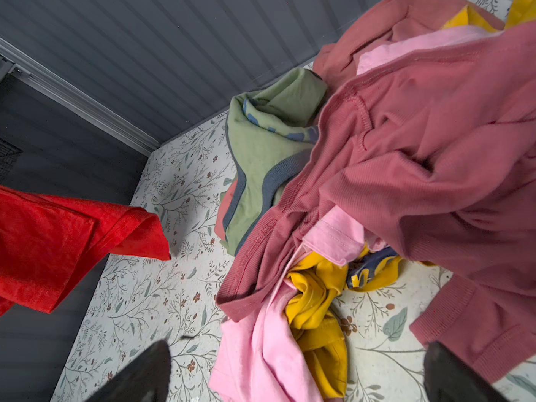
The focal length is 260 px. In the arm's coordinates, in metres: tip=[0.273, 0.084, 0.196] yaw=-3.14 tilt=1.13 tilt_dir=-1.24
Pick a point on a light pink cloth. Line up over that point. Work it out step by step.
Light pink cloth: pixel (261, 378)
Spot straight below the gripper: (412, 368)
Error right in the image ≈ -0.124 m
Error up in the image ≈ -0.006 m
Image right, in the arm's axes = (cos(yaw), sin(yaw)) = (cos(-3.14), sin(-3.14)) = (-1.000, -0.002)
Image up, in the arm's axes = (-sin(yaw), cos(yaw)) = (0.002, -1.000)
Move = error right × image right + error up × image up = -0.124 × (-1.000, -0.002) + (-0.006) × (0.002, -1.000) = (0.124, 0.006) m
New position = tip + move = (0.273, 0.084) + (0.124, 0.006) = (0.397, 0.090) m
Distance to move = √(0.124² + 0.006²) = 0.124 m
Lined up to begin with (within 0.02 m)? 0.124 ≥ 0.02, so no
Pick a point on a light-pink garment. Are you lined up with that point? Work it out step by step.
Light-pink garment: pixel (393, 48)
Spot straight below the gripper: (412, 368)
Error right in the image ≈ 0.065 m (measured parallel to the ground, though from here the point appears left of the landing spot)
Error up in the image ≈ 0.262 m
Image right, in the arm's axes = (cos(yaw), sin(yaw)) = (cos(-3.14), sin(-3.14)) = (-1.000, -0.002)
Image up, in the arm's axes = (-sin(yaw), cos(yaw)) = (0.002, -1.000)
Move = error right × image right + error up × image up = 0.065 × (-1.000, -0.002) + 0.262 × (0.002, -1.000) = (-0.064, -0.262) m
New position = tip + move = (0.273, 0.084) + (-0.064, -0.262) = (0.209, -0.178) m
Distance to move = √((-0.064)² + (-0.262)²) = 0.270 m
Lined up (within 0.02 m)? 0.270 ≥ 0.02, so no
